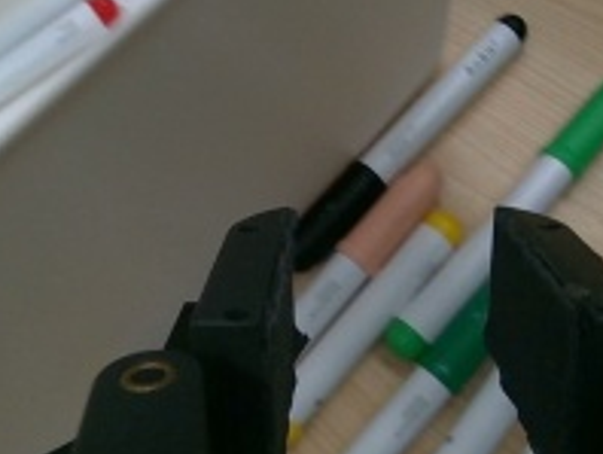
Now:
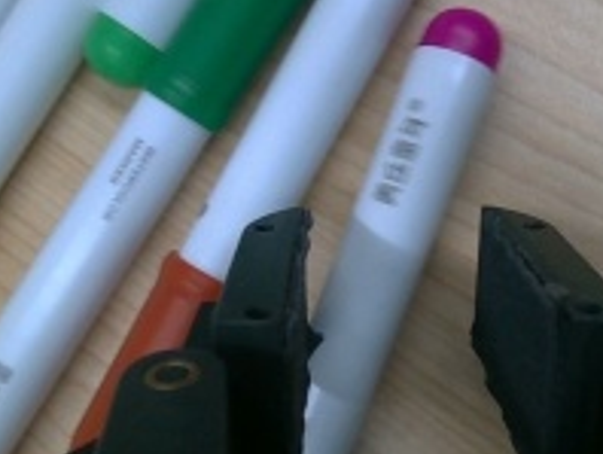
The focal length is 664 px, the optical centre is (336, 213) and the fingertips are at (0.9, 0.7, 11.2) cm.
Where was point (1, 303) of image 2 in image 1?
out of view
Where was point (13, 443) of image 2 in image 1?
out of view
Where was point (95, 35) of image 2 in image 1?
[392, 328]
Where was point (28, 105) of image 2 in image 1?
[349, 360]
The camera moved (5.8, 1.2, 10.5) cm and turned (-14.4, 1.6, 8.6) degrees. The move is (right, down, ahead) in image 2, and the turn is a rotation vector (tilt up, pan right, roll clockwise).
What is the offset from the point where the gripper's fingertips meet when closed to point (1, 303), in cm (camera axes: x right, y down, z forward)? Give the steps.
In image 1: out of view, so can't triangulate
Depth: about 13.0 cm
Right of the camera = (x - centre x) * depth / focal length = (1 - 336) * 13.0 / 664 = -6.6 cm
Down from the camera = (y - centre y) * depth / focal length = (303 - 213) * 13.0 / 664 = 1.8 cm
From the fingertips = (right, down, depth) - fingertips = (-6.6, 1.8, 13.0) - (0.9, 0.7, 11.2) = (-7.5, 1.1, 1.8) cm
Between the fingers? no
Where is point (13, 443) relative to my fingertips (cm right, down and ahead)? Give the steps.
In image 1: out of view, so can't triangulate
Depth: about 11.9 cm
Right of the camera = (x - centre x) * depth / focal length = (13 - 336) * 11.9 / 664 = -5.8 cm
Down from the camera = (y - centre y) * depth / focal length = (443 - 213) * 11.9 / 664 = 4.1 cm
From the fingertips = (right, down, depth) - fingertips = (-5.8, 4.1, 11.9) - (0.9, 0.7, 11.2) = (-6.7, 3.4, 0.7) cm
Between the fingers? no
